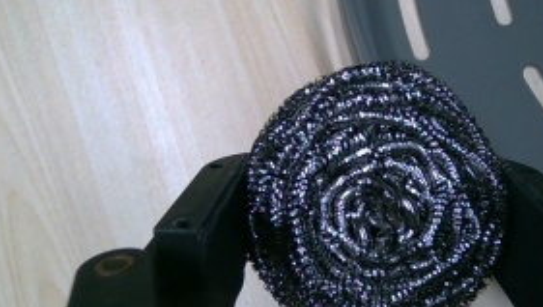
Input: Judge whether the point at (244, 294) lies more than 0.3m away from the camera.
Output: no
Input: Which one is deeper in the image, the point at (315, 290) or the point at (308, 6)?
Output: point at (308, 6)
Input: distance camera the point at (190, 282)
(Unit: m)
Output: 0.066
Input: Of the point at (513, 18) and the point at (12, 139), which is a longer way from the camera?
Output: point at (12, 139)
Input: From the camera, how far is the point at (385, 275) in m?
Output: 0.072
